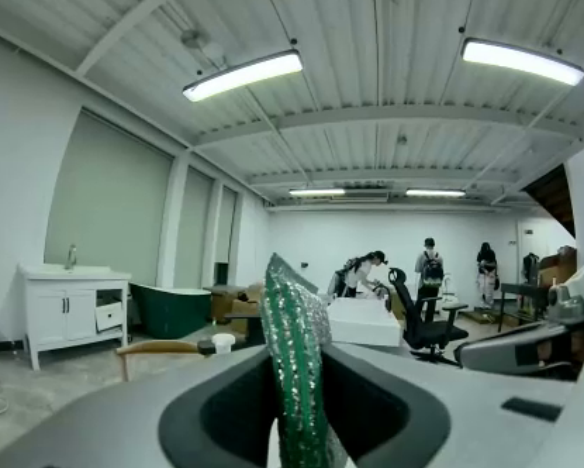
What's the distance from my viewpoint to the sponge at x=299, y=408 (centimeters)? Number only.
7.7
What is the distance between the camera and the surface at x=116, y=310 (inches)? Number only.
66.3
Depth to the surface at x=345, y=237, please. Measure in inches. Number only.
192.4
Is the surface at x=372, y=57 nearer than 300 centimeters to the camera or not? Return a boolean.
true
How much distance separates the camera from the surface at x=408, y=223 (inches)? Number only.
178.7
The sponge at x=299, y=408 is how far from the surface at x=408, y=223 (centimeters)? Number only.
522.8
